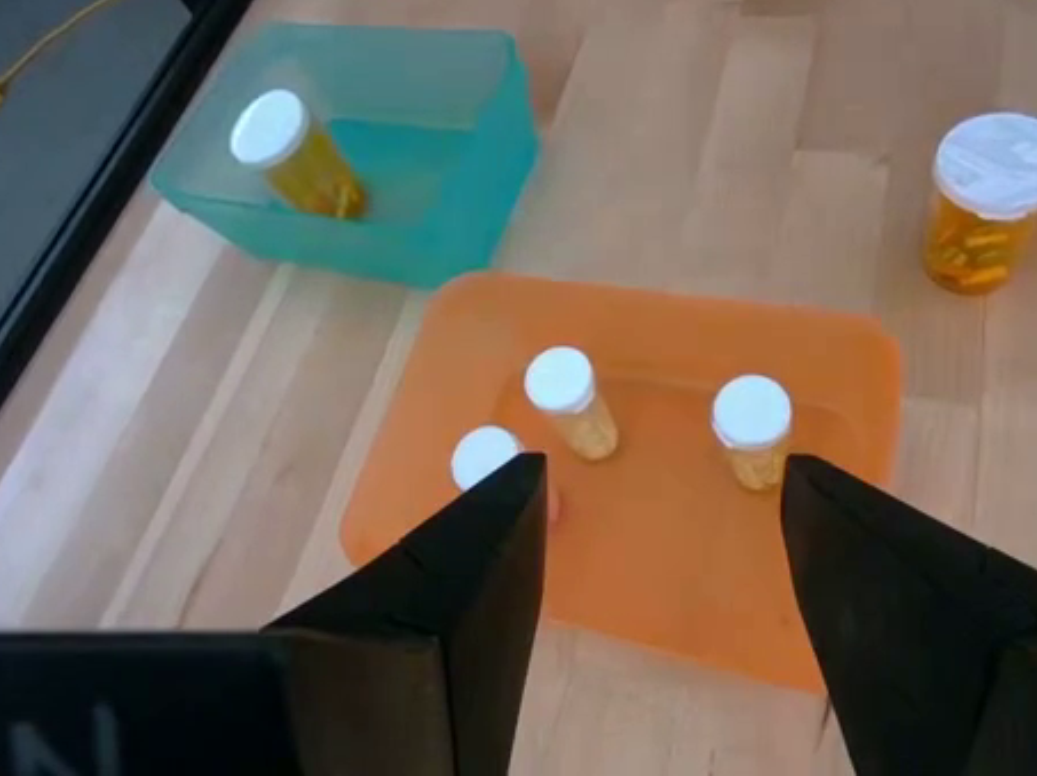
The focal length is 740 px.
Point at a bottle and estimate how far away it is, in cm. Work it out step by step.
Pixel: (1003, 156)
Endpoints: (941, 284), (1025, 116)
Size in pixels = √((1025 − 941)² + (284 − 116)²) = 188 px
True size ≈ 7.5 cm
Depth = focal length × true size / size in pixels = 740 × 7.5 / 188 = 29.5 cm
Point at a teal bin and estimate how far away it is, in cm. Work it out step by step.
Pixel: (413, 90)
Endpoints: (191, 112), (527, 171)
Size in pixels = √((527 − 191)² + (171 − 112)²) = 341 px
True size ≈ 19.2 cm
Depth = focal length × true size / size in pixels = 740 × 19.2 / 341 = 41.7 cm
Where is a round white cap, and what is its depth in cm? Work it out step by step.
Pixel: (754, 401)
Endpoints: (713, 412), (790, 412)
Size in pixels = 790 − 713 = 77 px
True size ≈ 2.7 cm
Depth = focal length × true size / size in pixels = 740 × 2.7 / 77 = 25.9 cm
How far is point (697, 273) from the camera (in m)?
0.368
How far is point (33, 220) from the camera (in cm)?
176.9
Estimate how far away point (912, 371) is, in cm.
32.0
